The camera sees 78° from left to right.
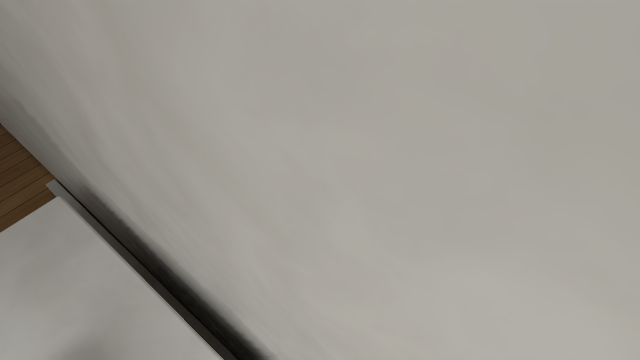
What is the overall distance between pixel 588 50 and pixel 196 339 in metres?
1.53

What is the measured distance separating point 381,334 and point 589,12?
0.53 meters

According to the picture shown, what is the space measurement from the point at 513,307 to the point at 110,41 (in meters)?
0.65

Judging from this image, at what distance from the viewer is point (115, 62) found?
65.3 cm

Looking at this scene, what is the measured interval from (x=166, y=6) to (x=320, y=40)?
225mm

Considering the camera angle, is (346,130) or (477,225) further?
(346,130)

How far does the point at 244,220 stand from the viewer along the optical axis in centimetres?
71.2

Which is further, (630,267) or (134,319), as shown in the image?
(134,319)

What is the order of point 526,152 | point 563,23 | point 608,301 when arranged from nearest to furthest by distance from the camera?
point 563,23 < point 526,152 < point 608,301

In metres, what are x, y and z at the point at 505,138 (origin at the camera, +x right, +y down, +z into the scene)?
(0.122, -0.027, 0.260)

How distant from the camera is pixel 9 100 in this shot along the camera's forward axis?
1.96 metres

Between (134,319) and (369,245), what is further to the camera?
(134,319)

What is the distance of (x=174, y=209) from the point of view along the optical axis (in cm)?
102.8

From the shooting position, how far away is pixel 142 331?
1.47 m

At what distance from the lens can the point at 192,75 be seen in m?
0.50

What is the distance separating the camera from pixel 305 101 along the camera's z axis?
37.8 centimetres

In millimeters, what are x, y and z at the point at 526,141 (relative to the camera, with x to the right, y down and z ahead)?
(131, -24, 252)

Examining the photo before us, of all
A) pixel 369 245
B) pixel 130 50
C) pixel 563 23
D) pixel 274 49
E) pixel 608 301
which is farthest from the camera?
pixel 130 50

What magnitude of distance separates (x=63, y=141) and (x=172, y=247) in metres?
0.67

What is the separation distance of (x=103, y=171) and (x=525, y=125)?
1458 mm

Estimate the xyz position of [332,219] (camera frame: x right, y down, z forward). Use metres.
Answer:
(0.015, 0.049, 0.489)

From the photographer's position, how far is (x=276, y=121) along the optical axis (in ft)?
1.43

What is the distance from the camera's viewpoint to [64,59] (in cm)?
84.5
